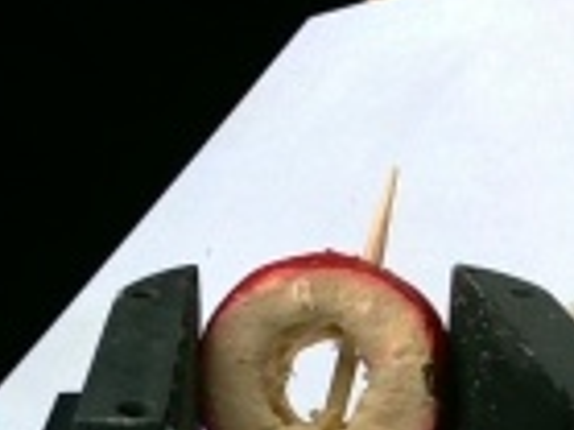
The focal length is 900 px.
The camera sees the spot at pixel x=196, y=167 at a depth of 548 mm.
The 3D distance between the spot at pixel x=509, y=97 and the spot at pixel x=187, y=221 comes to 193 mm.
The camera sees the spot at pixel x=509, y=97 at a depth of 370 mm.
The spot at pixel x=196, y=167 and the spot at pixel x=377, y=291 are 467 mm apart.
